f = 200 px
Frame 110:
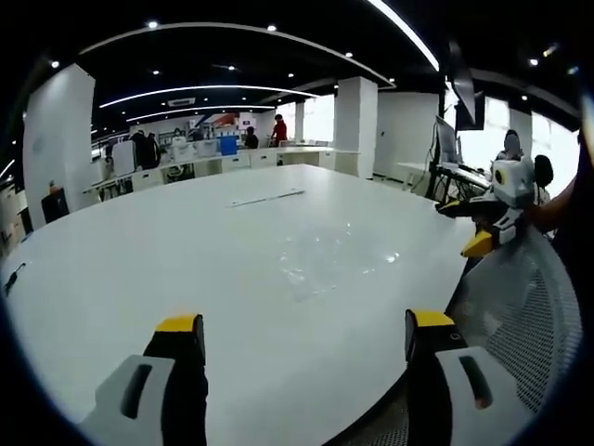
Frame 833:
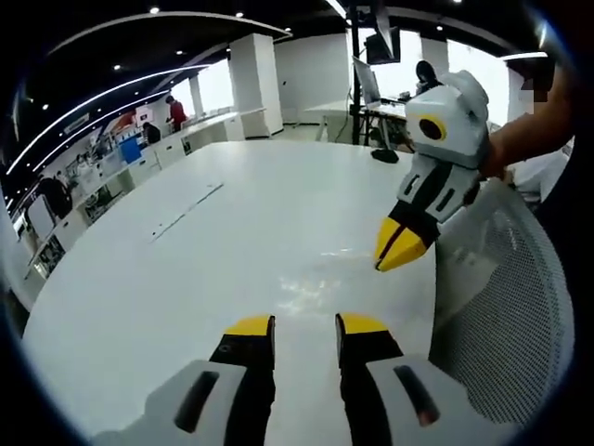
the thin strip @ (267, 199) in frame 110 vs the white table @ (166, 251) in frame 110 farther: thin strip
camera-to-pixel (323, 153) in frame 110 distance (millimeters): 3131
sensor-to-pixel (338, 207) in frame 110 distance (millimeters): 596
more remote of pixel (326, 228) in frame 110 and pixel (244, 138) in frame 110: pixel (244, 138) in frame 110
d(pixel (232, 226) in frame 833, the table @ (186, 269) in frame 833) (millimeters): 133
